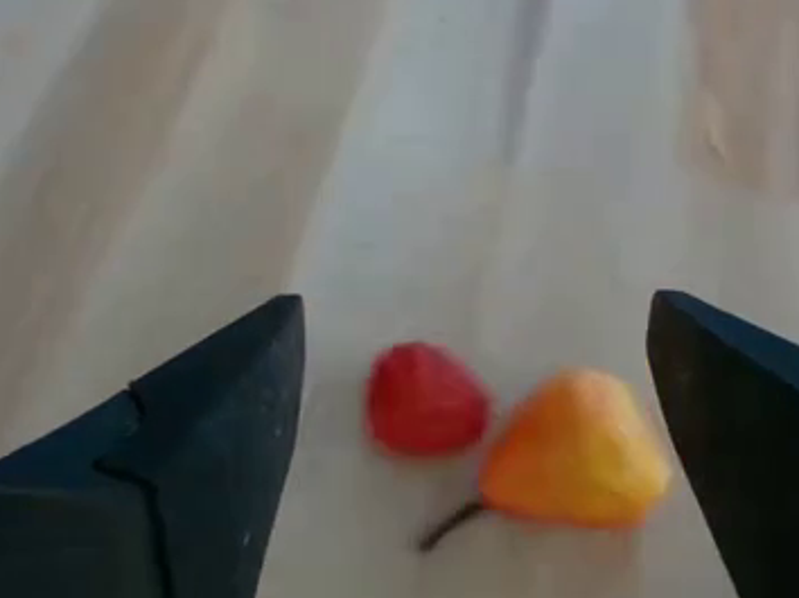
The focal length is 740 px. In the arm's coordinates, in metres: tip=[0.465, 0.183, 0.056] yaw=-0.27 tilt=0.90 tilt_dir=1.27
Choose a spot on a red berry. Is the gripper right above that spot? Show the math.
Red berry: at (427, 398)
Going straight down, the gripper lands at: (467, 418)
Offset right in the picture ≈ -0.009 m
Offset up in the picture ≈ 0.003 m
Picture right, in the arm's axes = (cos(yaw), sin(yaw)) = (cos(-0.27), sin(-0.27)) = (0.964, -0.267)
Picture up, in the arm's axes = (-sin(yaw), cos(yaw)) = (0.267, 0.964)
Move = offset right · picture right + offset up · picture up = -0.009 · (0.964, -0.267) + 0.003 · (0.267, 0.964) = (-0.008, 0.005) m
Goal = tip + move = (0.465, 0.183) + (-0.008, 0.005) = (0.457, 0.188) m
Distance to move = √((-0.008)² + 0.005²) = 0.009 m
Lined up (within 0.02 m)? 0.009 < 0.02, so yes
